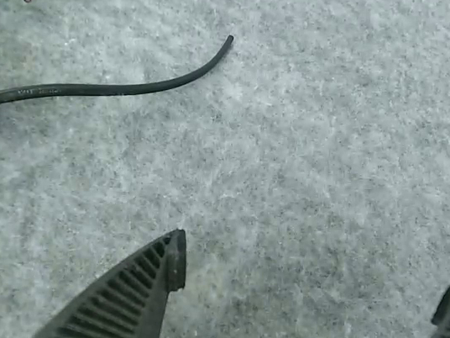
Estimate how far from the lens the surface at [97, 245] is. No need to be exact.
6 in.
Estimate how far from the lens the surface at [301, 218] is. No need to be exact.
7 in.
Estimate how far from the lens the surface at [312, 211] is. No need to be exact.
7 in.
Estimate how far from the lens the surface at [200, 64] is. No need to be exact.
8 in.
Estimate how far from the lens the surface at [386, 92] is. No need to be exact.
9 in.
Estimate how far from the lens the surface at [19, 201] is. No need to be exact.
6 in.
